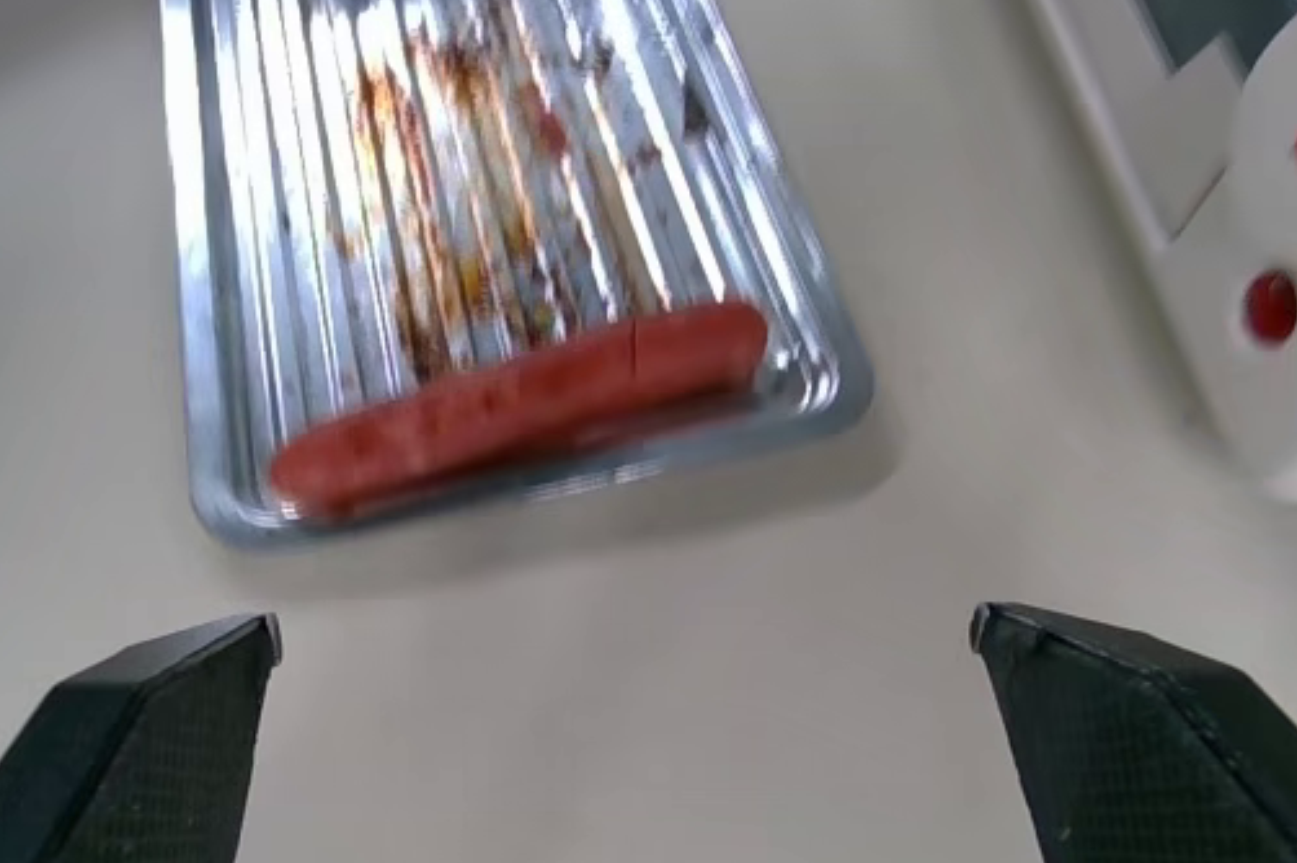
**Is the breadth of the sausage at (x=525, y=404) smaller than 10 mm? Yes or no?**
no

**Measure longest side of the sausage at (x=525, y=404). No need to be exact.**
105 mm

